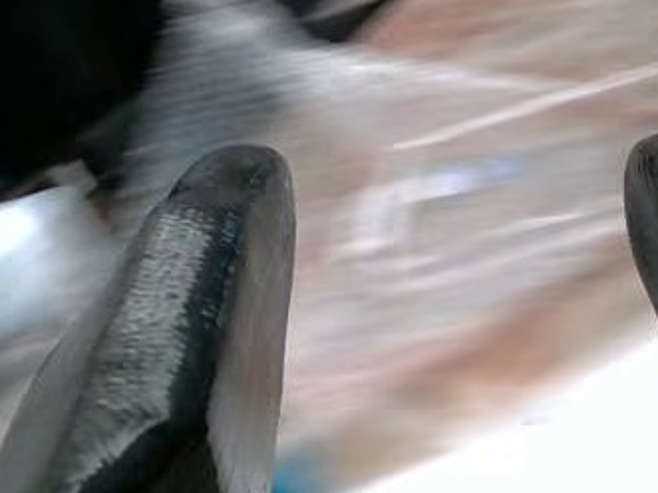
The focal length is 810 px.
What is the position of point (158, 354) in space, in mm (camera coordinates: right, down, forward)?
(-12, 8, 59)

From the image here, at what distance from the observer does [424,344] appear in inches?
10.85

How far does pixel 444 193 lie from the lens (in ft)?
1.178

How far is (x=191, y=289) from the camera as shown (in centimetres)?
6.4

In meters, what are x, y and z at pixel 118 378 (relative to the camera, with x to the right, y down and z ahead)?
(-0.015, 0.009, 0.058)

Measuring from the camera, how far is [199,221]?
0.231 ft

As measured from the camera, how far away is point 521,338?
0.252m

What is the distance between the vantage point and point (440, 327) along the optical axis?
0.280 m

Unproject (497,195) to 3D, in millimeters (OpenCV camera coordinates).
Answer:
(73, -21, 340)

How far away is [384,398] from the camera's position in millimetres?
263

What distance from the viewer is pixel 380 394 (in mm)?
265

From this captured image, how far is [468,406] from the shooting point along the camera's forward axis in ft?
0.778
